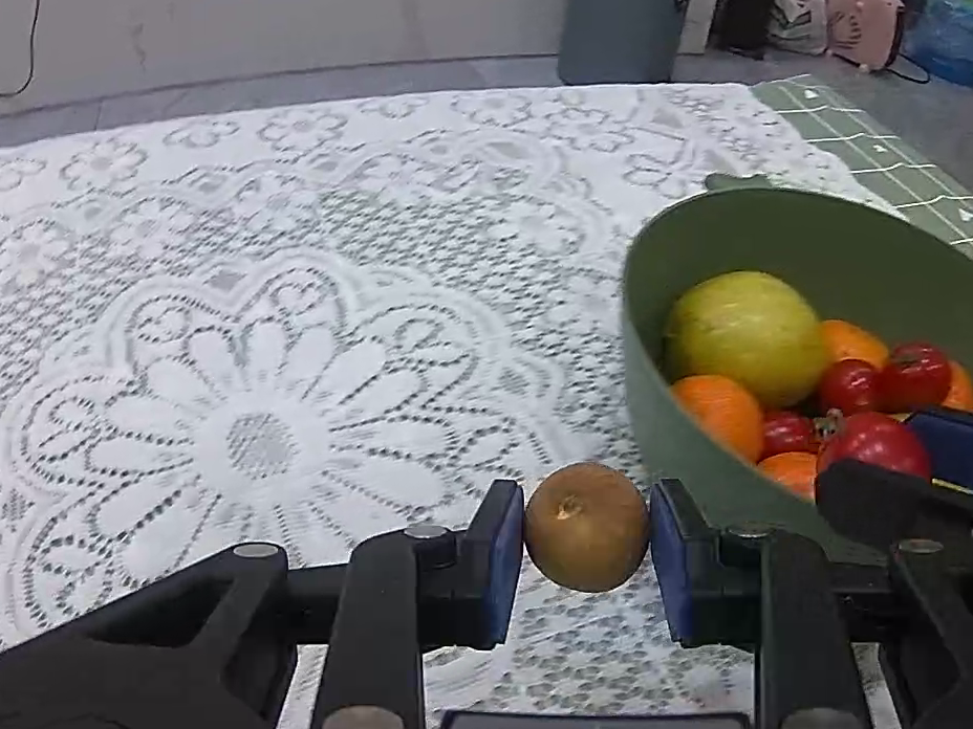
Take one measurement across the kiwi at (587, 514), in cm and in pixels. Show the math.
True size ≈ 2.6 cm
Endpoints: (587, 461), (587, 593)
Size in pixels = 593 - 461 = 132 px
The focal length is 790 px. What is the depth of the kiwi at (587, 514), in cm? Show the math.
Depth = focal length * true size / size in pixels = 790 * 2.6 / 132 = 15.6 cm
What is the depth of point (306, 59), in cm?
146.4
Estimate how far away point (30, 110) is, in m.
1.218
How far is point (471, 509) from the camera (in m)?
0.291
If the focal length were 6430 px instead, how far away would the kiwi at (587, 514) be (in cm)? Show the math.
Depth = focal length * true size / size in pixels = 6430 * 2.6 / 132 = 126.7 cm
